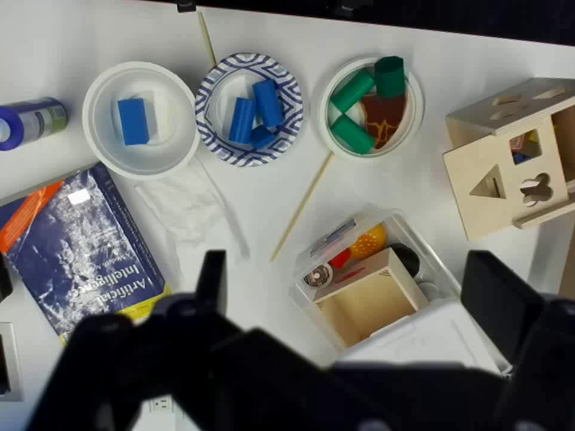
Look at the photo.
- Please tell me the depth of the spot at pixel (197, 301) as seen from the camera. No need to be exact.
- 11 cm.
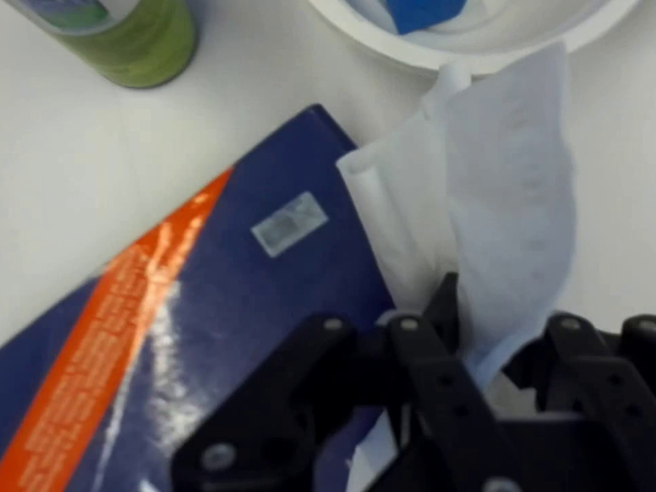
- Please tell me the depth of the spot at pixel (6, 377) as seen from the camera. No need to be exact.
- 19 cm.
